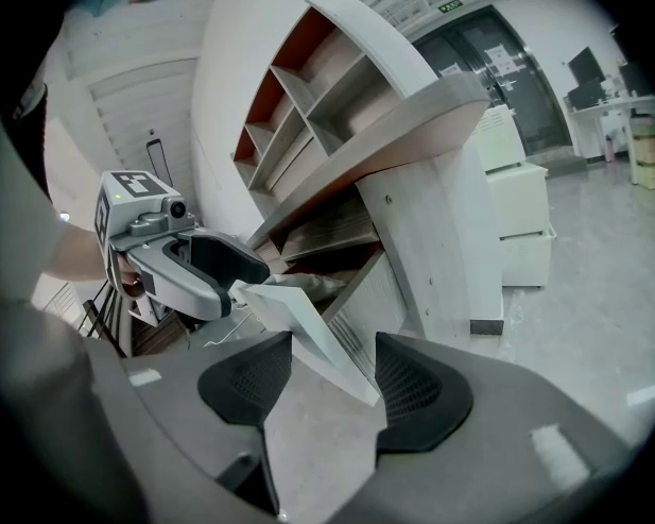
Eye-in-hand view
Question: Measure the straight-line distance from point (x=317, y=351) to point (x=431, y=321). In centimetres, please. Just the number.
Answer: 15.7

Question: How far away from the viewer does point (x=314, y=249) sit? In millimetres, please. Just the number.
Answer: 198

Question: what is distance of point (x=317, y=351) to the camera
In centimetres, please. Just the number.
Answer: 8.9

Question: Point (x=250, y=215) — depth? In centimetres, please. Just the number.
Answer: 133.0

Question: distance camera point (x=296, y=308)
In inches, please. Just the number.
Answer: 3.5

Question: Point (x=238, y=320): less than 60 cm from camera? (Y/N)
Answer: N

